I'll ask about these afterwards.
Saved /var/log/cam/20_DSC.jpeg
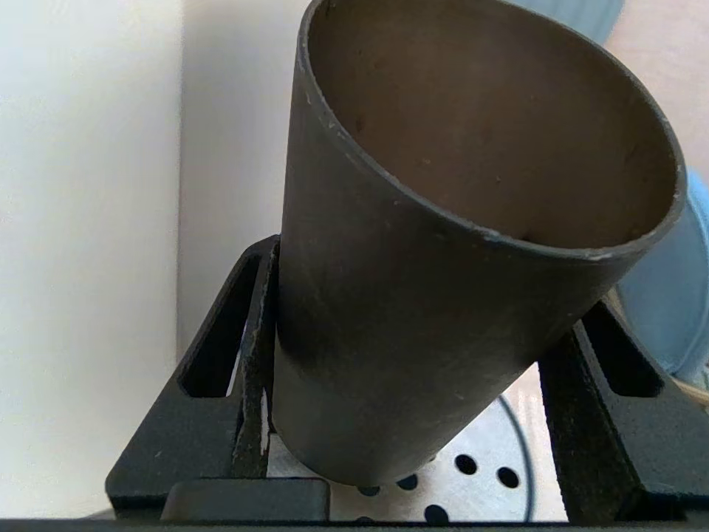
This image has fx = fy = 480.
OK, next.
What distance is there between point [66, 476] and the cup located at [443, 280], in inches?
5.8
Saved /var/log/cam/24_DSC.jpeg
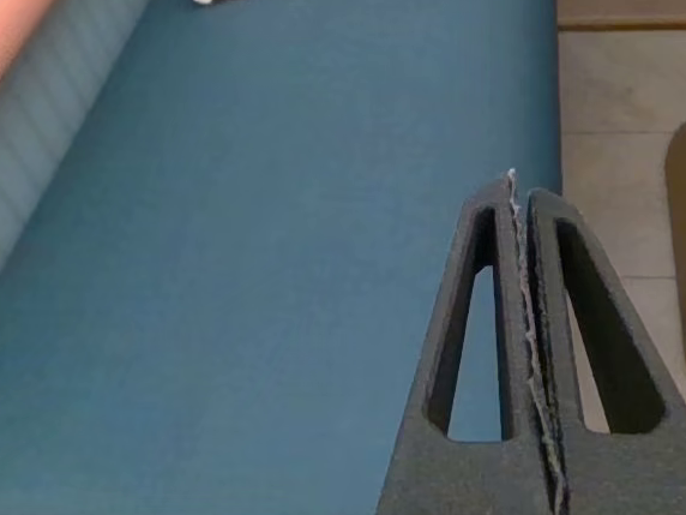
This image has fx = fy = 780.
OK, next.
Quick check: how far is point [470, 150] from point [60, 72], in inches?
18.5
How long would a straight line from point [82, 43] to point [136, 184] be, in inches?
8.9
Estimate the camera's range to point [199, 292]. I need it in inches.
28.3
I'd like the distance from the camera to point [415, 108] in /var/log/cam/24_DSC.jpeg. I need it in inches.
32.5
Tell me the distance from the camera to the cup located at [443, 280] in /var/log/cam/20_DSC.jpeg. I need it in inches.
3.3
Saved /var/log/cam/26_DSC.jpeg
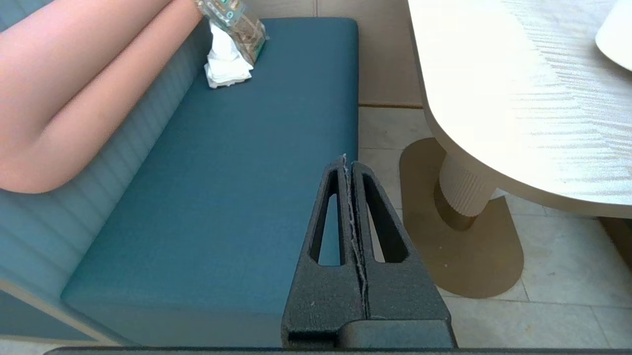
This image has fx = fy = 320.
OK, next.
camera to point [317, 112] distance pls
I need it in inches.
35.4
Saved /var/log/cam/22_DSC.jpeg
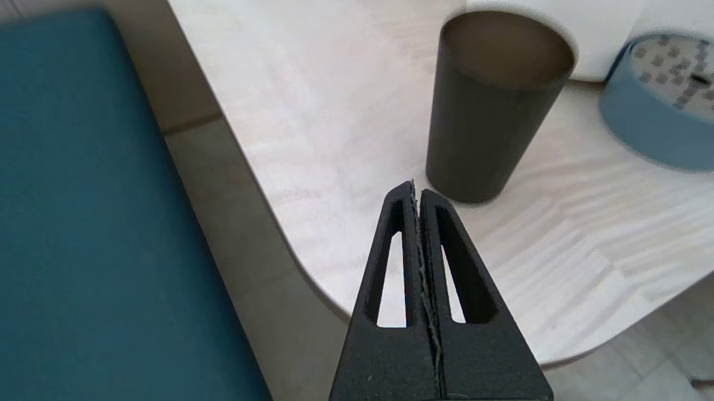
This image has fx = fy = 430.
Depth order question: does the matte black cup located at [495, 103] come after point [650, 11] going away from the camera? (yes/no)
no
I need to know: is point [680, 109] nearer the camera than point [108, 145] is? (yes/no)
yes
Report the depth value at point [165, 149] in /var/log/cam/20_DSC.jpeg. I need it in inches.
4.2
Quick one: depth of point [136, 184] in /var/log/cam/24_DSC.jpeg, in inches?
32.6
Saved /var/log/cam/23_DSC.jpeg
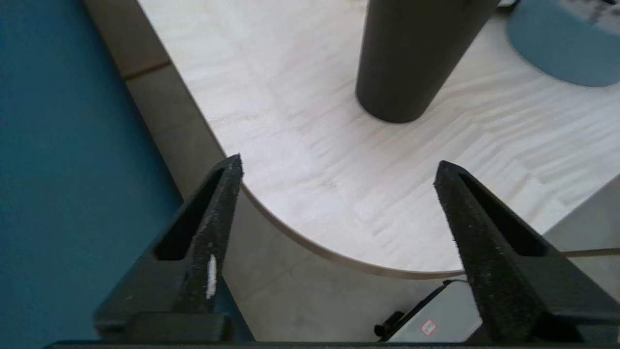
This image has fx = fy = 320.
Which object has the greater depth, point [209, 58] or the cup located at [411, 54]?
point [209, 58]
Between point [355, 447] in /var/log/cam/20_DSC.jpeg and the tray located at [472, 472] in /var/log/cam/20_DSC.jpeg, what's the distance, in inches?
2.4
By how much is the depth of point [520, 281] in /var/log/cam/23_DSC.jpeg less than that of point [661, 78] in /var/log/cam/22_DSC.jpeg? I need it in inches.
10.4
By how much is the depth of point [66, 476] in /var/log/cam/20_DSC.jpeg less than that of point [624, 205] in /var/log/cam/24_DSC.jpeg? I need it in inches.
43.3
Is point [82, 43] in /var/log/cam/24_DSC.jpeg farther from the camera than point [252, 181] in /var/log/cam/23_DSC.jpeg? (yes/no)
yes
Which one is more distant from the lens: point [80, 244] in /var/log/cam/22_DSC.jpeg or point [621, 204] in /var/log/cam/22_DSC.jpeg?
point [80, 244] in /var/log/cam/22_DSC.jpeg
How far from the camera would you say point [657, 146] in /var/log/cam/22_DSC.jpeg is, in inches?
13.5
